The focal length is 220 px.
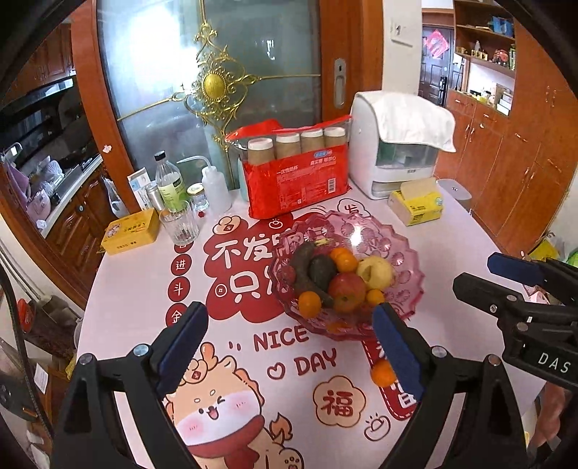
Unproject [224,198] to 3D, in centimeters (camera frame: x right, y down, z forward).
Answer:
(-16.8, -12.2, 56.6)

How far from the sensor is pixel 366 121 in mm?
444

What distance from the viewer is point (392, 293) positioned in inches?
14.13

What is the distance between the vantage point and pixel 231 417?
25.5 centimetres

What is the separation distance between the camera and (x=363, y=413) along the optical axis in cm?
24.9

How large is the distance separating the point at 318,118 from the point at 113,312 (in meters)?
0.759

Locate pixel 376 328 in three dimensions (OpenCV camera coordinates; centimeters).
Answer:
(4.7, 4.4, 10.5)

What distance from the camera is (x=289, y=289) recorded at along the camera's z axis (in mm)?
350

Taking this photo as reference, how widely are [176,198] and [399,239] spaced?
545 millimetres

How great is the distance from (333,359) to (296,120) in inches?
24.08

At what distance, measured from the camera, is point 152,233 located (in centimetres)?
51.6

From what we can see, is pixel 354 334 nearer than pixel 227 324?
Yes

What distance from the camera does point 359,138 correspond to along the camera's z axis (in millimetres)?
509

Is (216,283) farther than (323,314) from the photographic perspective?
Yes

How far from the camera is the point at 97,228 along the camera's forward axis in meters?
1.165

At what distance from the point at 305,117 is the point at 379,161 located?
260 millimetres
